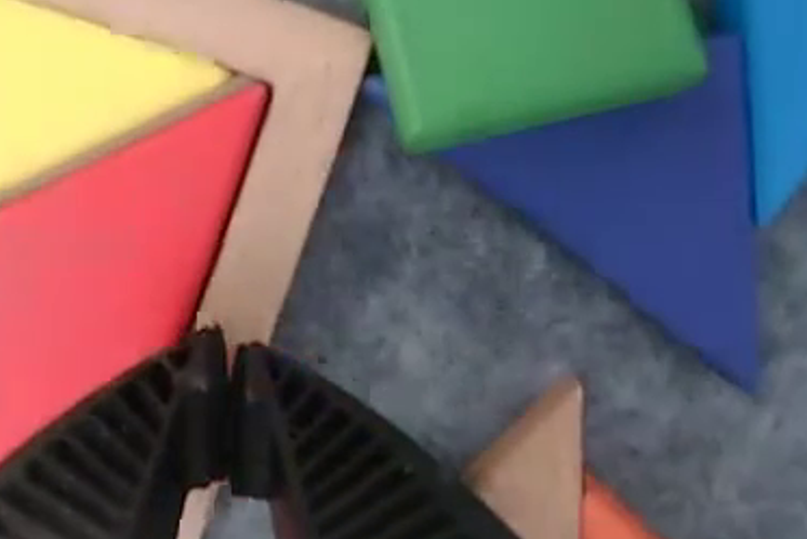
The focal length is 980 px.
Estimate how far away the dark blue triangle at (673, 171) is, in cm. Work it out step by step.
Actual size: about 3.0 cm
Edge pixels: (596, 272), (741, 83)
Size in pixels = sqrt((741 - 596)^2 + (272 - 83)^2) = 238 px
Distance from the camera = focal length * actual size / size in pixels = 980 * 3.0 / 238 = 12.4 cm
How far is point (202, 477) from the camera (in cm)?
11.4
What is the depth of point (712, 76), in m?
0.123
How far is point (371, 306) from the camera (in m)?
0.134
